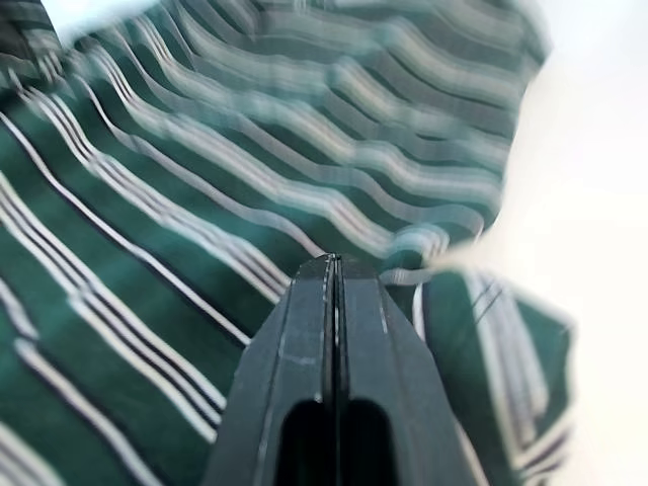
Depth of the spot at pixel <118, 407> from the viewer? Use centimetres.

10.4cm

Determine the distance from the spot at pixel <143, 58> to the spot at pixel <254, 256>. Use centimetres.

17.5cm

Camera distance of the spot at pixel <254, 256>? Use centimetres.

11.1cm

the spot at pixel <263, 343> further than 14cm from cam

no

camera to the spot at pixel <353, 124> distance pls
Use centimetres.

16.1cm

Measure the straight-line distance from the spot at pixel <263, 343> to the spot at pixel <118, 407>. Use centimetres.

8.0cm

